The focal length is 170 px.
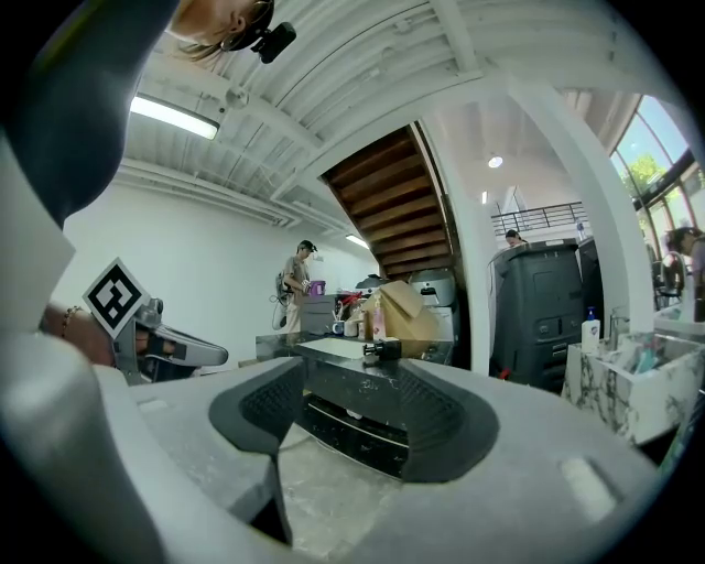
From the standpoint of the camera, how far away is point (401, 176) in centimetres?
178.0

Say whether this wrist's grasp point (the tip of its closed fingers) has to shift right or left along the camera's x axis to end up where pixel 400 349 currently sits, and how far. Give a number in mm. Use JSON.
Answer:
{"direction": "right", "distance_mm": 187}

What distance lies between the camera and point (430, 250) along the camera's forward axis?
2470 mm

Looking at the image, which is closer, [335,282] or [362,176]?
[362,176]

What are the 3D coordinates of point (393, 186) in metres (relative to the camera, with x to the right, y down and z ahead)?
(0.556, -1.205, 1.948)

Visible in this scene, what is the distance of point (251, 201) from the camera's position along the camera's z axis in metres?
2.107

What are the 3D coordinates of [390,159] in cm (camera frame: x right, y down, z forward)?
(46.2, -140.5, 165.9)

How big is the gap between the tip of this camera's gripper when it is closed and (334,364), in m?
0.486

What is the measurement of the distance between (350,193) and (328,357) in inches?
82.69

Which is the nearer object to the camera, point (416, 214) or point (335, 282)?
point (416, 214)

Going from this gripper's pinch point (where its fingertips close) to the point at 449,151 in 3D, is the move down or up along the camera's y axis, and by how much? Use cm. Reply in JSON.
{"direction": "up", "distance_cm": 100.7}

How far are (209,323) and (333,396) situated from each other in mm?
2306

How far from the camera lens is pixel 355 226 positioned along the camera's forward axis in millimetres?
2477

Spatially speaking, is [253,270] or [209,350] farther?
[253,270]

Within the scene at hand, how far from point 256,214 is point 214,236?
766 millimetres

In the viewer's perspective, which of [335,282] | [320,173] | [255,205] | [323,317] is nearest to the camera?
[323,317]

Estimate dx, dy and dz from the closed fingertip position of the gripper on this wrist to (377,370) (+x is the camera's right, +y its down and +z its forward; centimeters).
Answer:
(8.7, 22.1, 35.5)

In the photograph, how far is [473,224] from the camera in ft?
2.813

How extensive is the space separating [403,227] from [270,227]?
7.446ft

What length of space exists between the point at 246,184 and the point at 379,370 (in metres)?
2.943

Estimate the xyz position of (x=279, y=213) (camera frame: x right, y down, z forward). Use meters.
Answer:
(-1.167, -1.092, 2.489)

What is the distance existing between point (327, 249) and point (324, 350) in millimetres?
3227

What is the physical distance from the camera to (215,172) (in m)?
1.714

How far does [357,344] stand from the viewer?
0.865 metres

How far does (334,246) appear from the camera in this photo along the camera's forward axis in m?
3.924

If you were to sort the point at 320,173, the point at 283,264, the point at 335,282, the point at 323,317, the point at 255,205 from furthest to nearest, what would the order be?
the point at 335,282 → the point at 283,264 → the point at 255,205 → the point at 320,173 → the point at 323,317

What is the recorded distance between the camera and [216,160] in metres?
1.530
